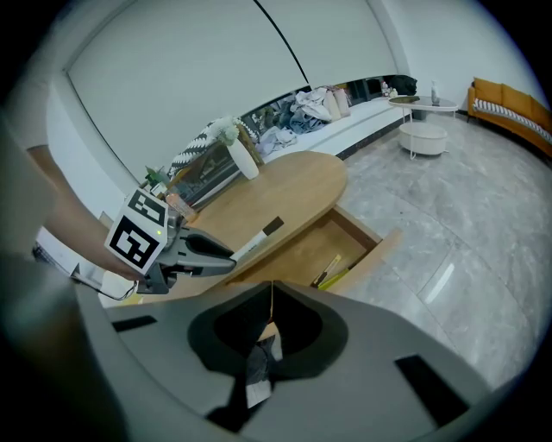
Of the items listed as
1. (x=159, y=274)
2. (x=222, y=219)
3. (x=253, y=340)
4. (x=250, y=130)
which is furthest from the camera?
(x=250, y=130)

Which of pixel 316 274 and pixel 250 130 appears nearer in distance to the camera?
pixel 316 274

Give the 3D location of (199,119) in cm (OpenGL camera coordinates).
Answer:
(-55.2, 74.8, -76.6)

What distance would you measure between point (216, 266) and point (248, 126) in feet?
2.313

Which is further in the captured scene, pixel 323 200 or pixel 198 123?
pixel 198 123

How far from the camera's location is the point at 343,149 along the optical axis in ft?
3.463

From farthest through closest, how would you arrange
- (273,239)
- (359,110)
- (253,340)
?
(359,110) > (273,239) > (253,340)

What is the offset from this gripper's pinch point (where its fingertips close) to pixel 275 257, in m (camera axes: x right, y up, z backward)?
(0.014, -0.053, -0.244)

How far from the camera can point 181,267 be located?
0.166 meters

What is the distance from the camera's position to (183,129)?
761 millimetres

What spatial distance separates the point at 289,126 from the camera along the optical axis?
1.062 m

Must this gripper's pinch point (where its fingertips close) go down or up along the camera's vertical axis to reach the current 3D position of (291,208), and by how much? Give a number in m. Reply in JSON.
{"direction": "up", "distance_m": 0.079}

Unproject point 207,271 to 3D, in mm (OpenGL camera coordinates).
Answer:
(-103, -82, -185)

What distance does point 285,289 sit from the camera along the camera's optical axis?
9.2cm

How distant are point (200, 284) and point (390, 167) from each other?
4.412 ft

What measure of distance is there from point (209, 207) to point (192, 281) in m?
0.404

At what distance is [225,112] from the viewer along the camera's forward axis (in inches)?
31.44

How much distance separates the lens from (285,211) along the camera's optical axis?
32.1cm

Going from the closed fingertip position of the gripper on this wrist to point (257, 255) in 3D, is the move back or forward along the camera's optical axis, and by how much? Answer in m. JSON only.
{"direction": "forward", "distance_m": 0.159}

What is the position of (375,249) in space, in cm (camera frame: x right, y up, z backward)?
(18.0, -5.4, -19.2)

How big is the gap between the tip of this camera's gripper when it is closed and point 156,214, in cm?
16.6

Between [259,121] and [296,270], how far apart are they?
4.406 ft

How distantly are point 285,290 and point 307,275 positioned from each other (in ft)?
0.755

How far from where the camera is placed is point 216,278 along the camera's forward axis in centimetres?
27.9

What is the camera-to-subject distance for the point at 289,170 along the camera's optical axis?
463 millimetres

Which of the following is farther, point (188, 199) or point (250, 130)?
point (188, 199)

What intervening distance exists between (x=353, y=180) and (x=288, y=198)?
82.1 cm
